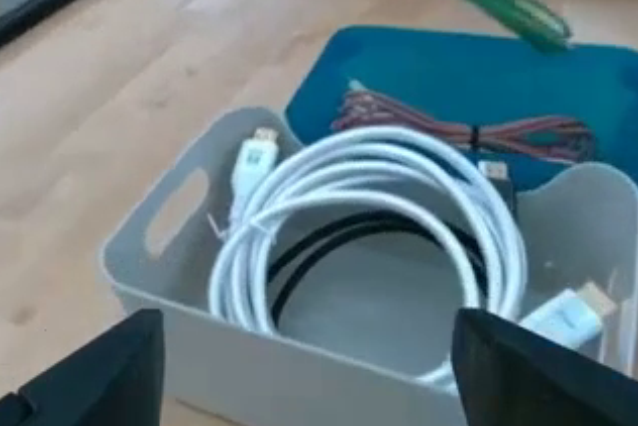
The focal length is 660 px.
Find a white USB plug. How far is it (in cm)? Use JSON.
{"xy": [261, 152], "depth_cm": 33.1}
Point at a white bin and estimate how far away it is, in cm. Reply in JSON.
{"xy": [313, 384], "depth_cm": 24.0}
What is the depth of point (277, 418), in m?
0.27
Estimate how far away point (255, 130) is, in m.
0.34
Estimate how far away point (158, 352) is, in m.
0.10
